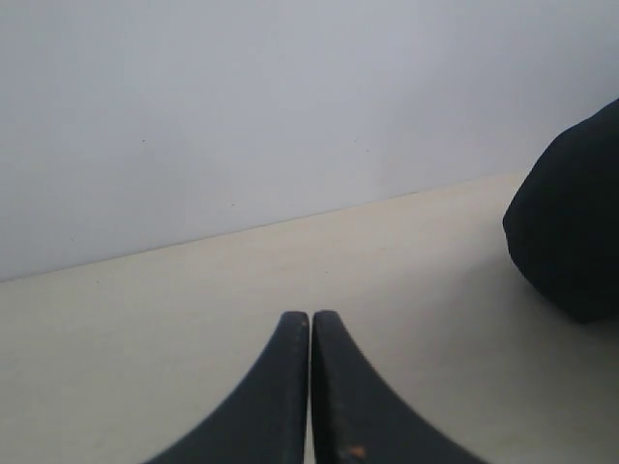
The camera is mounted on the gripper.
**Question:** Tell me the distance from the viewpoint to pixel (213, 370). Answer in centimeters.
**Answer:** Approx. 45.0 centimeters.

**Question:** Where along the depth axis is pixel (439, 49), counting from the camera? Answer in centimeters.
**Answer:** Approx. 62.3 centimeters.

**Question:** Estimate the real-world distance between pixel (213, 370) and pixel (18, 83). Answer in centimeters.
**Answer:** Approx. 45.8 centimeters.

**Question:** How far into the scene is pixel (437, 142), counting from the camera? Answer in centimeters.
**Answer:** Approx. 68.0 centimeters.

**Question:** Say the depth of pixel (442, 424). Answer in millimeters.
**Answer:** Approx. 343 millimeters.

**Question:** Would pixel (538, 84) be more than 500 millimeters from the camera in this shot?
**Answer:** Yes.

